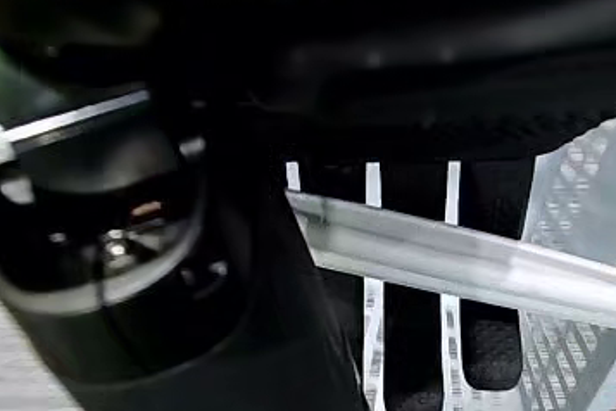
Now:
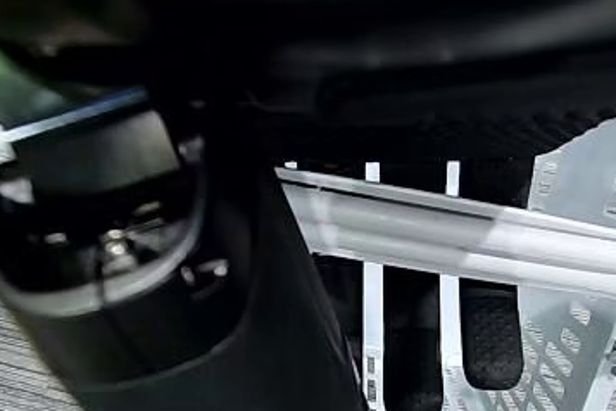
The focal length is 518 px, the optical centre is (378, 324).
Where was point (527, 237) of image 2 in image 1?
moved
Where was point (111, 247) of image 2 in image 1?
on the gripper
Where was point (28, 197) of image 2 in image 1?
on the gripper
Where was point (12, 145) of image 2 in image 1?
on the gripper
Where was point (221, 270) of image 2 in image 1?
on the gripper
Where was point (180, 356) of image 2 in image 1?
on the gripper
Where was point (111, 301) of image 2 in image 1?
on the gripper
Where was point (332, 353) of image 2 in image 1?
on the gripper
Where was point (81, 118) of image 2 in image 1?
on the gripper
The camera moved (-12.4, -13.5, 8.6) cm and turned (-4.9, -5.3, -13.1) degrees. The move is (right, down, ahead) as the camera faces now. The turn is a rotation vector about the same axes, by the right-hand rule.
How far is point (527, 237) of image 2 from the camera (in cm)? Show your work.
Match in image 1: it moved, so can't triangulate
Depth by eye ~ 10.3 cm
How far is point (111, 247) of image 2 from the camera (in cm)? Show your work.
Match in image 1: it moves with the camera, so can't triangulate
Depth by eye ~ 5.2 cm
